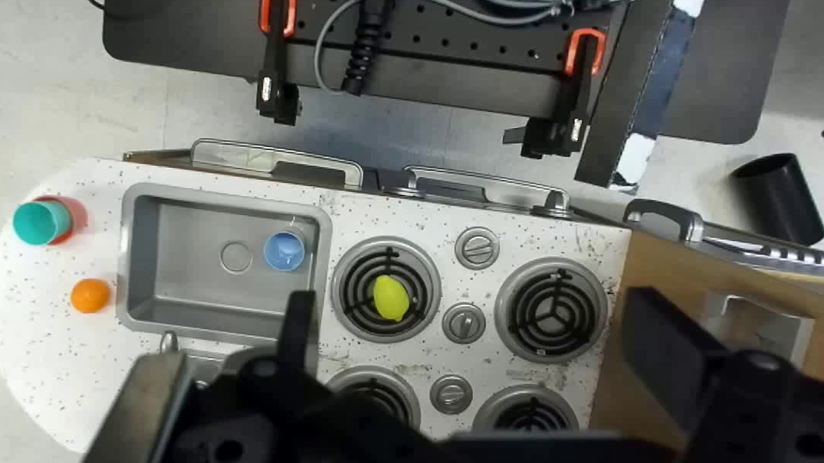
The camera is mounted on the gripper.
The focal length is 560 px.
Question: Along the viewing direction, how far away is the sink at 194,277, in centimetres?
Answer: 74

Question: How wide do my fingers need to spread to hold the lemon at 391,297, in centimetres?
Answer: 5

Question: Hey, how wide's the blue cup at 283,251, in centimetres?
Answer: 5

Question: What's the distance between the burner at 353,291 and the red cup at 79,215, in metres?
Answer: 0.34

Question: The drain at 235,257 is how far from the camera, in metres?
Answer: 0.74

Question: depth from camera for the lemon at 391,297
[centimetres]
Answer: 64

